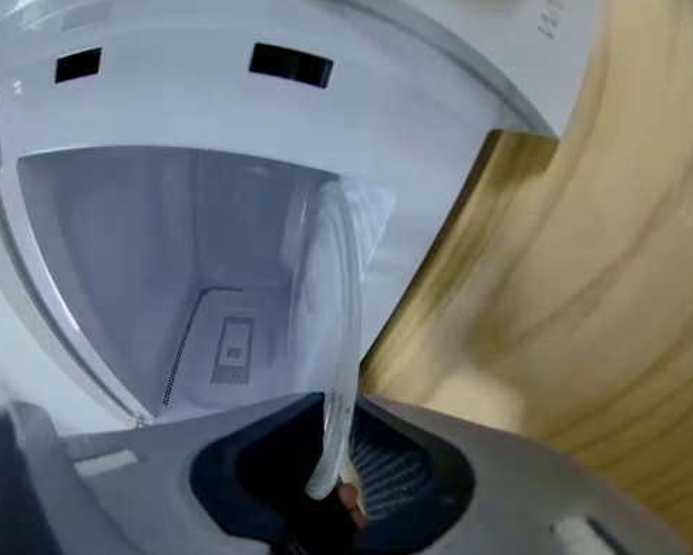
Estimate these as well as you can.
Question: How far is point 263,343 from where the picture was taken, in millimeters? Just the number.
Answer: 335

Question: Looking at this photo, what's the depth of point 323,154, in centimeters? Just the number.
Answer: 7.5

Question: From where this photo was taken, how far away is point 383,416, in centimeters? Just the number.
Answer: 7.9

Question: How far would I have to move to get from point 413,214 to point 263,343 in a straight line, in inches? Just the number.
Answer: 12.7

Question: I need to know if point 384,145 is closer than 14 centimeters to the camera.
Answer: Yes.

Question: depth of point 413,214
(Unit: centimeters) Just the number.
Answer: 9.7

